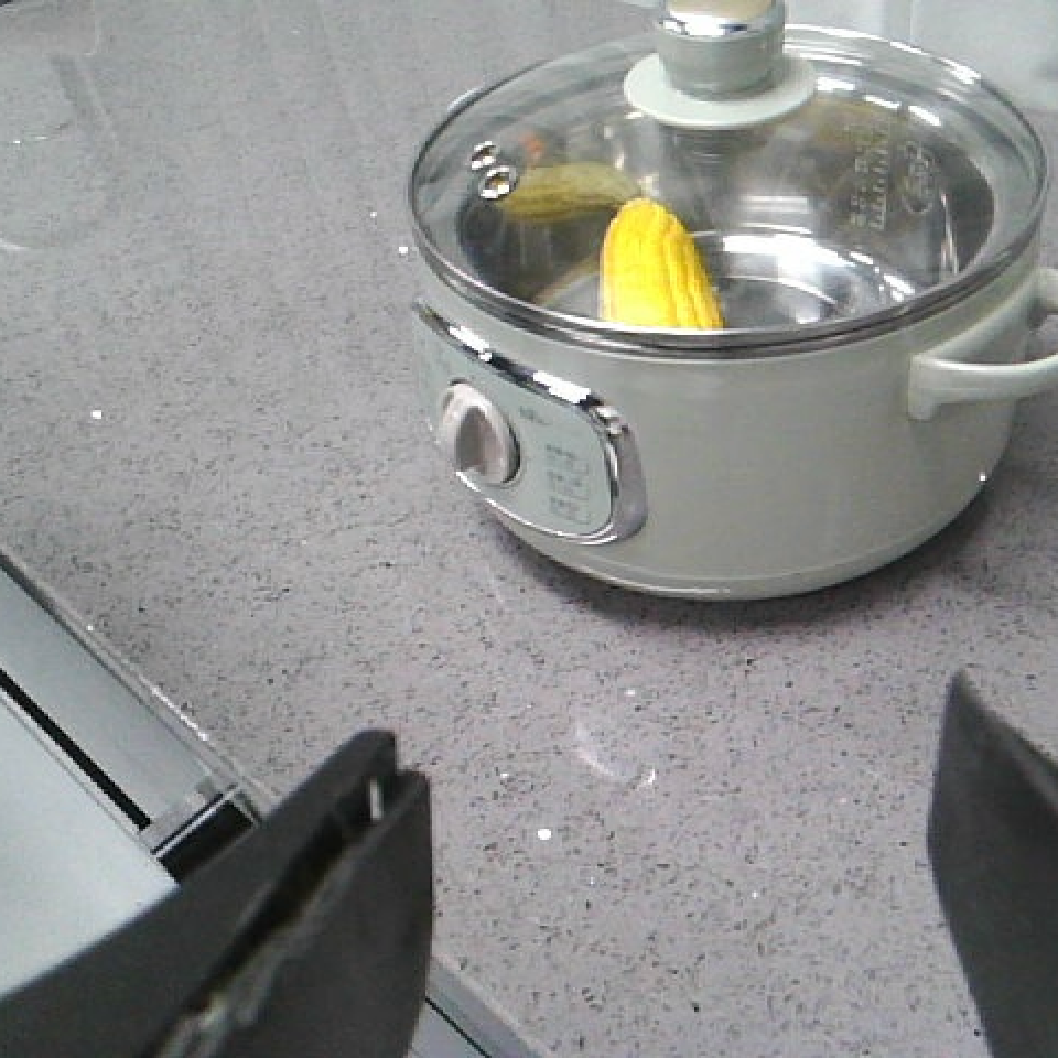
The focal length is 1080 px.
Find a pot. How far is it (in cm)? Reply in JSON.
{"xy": [876, 126], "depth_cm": 47.1}
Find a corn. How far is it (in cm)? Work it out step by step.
Location: (655, 285)
Edge pixels: (602, 263), (702, 263)
Apparent span = 702 − 602 = 100 px
True span ≈ 4.2 cm
Distance = focal length × true span ÷ apparent span = 1080 × 4.2 ÷ 100 = 45.4 cm
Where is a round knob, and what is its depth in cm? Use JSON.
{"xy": [474, 430], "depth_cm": 38.2}
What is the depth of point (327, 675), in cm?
42.3
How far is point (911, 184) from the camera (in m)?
0.464
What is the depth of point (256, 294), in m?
0.621
